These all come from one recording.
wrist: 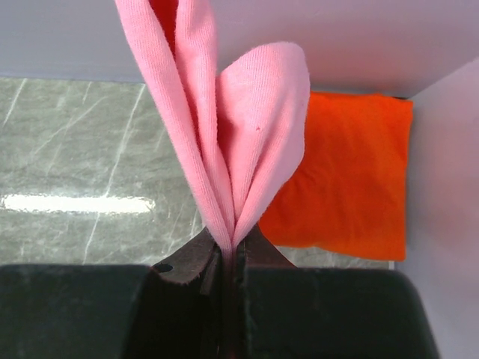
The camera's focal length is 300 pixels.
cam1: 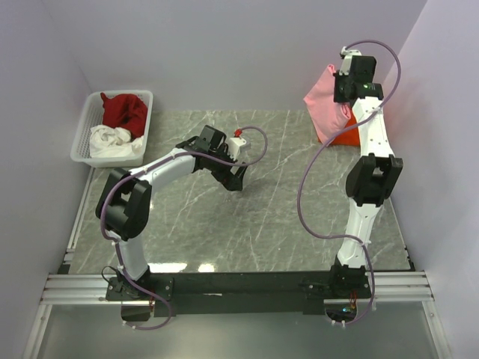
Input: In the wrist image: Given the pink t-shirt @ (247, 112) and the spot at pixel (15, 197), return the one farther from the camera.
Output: The spot at pixel (15, 197)
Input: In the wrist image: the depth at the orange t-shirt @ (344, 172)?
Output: Approximately 35.8 cm
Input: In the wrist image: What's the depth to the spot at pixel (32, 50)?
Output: Approximately 30.1 cm
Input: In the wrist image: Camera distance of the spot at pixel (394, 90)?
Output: Approximately 37.9 cm
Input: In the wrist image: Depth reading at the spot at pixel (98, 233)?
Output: Approximately 36.0 cm
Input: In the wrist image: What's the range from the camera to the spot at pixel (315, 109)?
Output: Approximately 36.1 cm
